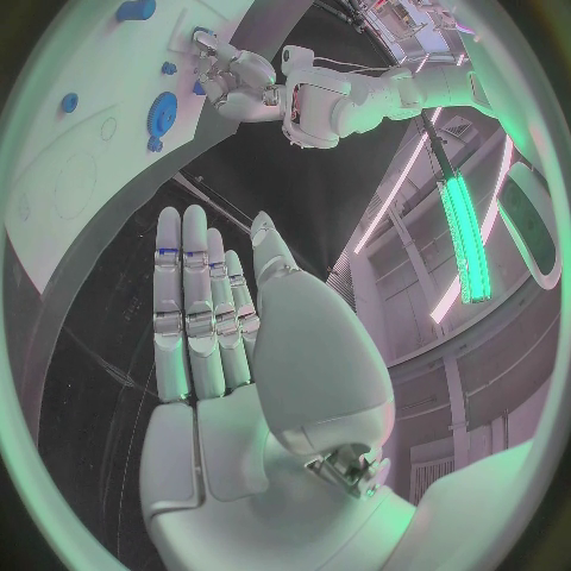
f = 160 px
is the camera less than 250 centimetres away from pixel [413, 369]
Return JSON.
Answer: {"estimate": true}
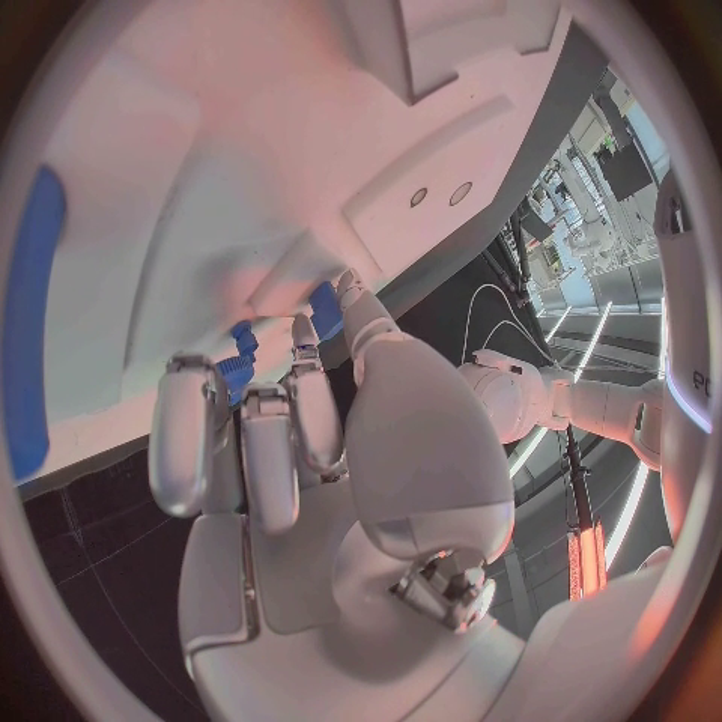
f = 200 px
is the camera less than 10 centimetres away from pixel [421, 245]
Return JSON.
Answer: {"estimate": false}
